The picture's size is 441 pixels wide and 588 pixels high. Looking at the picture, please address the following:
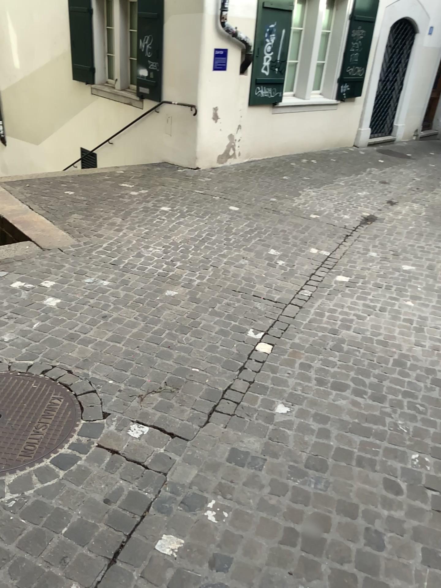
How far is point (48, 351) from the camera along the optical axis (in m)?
2.79

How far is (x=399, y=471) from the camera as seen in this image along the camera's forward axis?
216cm

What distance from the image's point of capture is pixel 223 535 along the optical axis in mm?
1777

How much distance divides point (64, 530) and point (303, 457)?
105 cm

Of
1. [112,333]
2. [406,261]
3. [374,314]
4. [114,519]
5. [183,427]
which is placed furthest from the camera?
[406,261]

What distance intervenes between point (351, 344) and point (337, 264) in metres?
1.48

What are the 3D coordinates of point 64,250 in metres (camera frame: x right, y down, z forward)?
(-1.37, -0.33, 4.30)

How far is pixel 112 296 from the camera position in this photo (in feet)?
11.6

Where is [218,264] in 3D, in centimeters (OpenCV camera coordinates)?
(-1, -21, 431)

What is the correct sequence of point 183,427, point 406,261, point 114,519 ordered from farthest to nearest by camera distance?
point 406,261 → point 183,427 → point 114,519

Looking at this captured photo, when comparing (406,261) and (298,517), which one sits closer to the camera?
(298,517)

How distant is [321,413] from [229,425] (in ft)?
1.62

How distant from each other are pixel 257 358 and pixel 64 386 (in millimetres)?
1144

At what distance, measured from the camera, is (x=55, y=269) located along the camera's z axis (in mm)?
3918

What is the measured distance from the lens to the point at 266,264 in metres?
4.43

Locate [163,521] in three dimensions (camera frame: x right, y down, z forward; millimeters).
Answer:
(-211, 871, 1814)

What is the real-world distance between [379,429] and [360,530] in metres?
0.67

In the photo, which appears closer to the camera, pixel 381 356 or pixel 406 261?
pixel 381 356

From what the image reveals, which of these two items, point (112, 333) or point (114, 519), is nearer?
point (114, 519)

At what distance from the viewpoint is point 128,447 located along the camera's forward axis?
2154mm

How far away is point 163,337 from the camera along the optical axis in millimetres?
3084

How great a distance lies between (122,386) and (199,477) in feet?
2.42

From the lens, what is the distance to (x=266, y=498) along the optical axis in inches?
77.0
